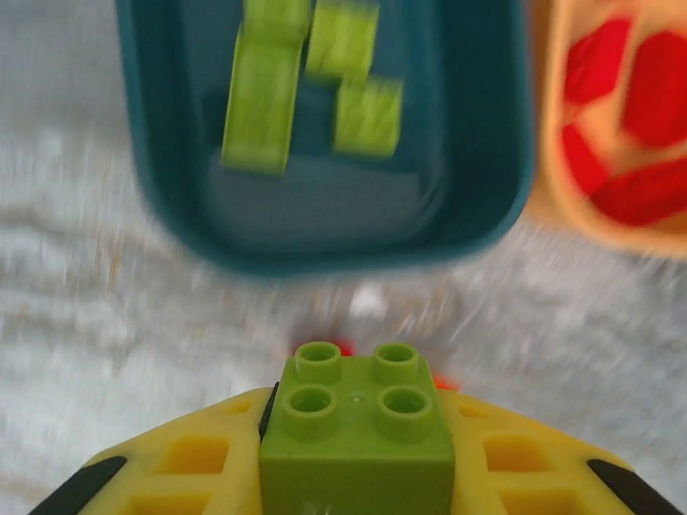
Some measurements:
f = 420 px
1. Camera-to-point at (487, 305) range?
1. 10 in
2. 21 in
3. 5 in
1. 10 in
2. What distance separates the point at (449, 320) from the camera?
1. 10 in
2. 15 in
1. 10 in
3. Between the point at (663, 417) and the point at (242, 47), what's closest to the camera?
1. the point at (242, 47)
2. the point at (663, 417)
1. the point at (242, 47)
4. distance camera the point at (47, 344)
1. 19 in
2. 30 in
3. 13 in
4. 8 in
4. 8 in
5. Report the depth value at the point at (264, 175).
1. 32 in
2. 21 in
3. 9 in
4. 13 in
3. 9 in
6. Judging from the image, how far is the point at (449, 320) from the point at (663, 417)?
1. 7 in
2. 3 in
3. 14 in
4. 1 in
1. 7 in
